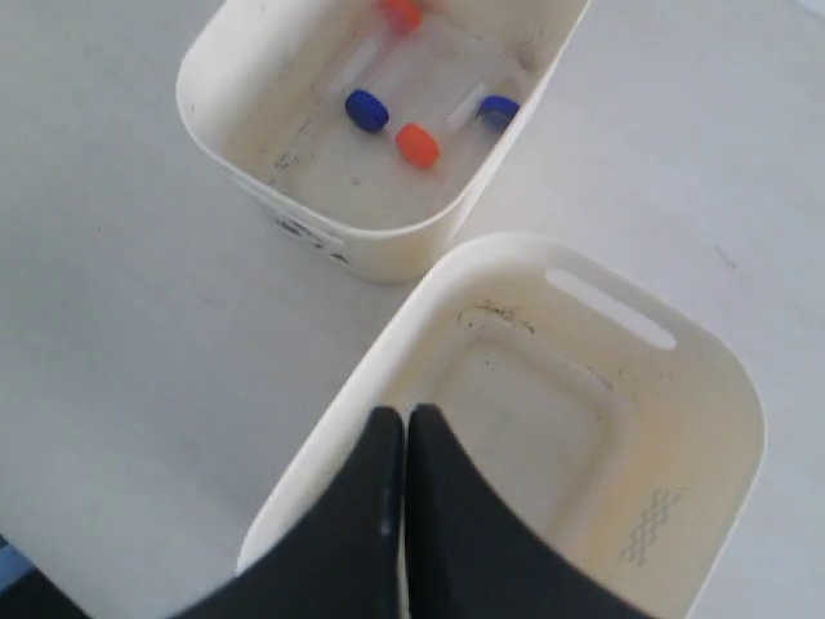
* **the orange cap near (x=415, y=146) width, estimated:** 0.036 m
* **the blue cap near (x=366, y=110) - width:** 0.036 m
